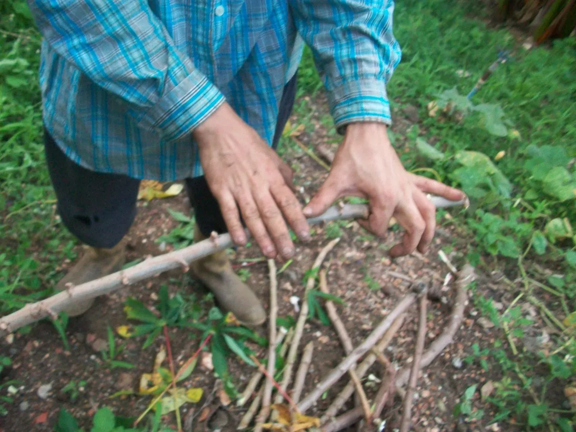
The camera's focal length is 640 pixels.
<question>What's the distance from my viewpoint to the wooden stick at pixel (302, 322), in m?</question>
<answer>1.23 m</answer>
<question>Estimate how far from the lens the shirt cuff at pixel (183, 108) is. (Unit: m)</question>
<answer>0.78 m</answer>
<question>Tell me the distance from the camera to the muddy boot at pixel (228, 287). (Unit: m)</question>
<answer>1.25 m</answer>
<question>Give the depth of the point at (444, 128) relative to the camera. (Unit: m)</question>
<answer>1.69 m</answer>
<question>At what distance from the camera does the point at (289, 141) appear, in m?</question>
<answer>1.60 m</answer>
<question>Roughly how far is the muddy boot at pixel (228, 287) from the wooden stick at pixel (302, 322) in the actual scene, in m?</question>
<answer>0.16 m</answer>
